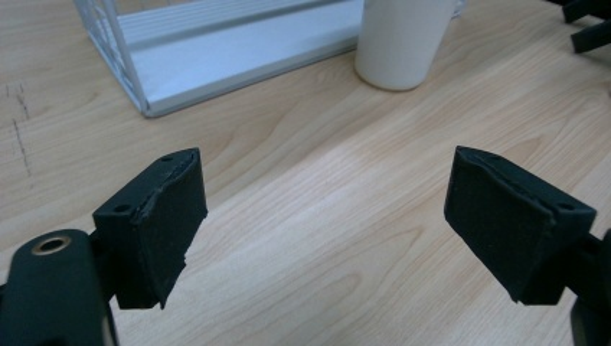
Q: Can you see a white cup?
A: yes
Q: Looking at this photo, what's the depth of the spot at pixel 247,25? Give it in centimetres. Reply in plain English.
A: 30.4 centimeters, roughly.
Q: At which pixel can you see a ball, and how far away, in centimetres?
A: I can't answer that: there isn't a ball in the photo.
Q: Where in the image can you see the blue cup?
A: I don't see a blue cup.
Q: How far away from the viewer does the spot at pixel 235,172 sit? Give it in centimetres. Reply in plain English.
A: 19.9 centimeters or so.
